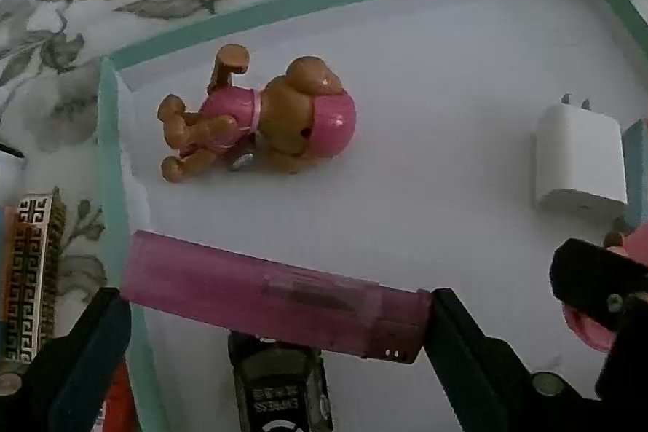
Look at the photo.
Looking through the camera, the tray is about 0.207 m away.
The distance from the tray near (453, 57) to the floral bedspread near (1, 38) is 0.288 m.
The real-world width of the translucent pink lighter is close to 0.019 m.
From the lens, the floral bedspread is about 0.261 m away.
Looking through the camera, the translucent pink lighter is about 0.107 m away.
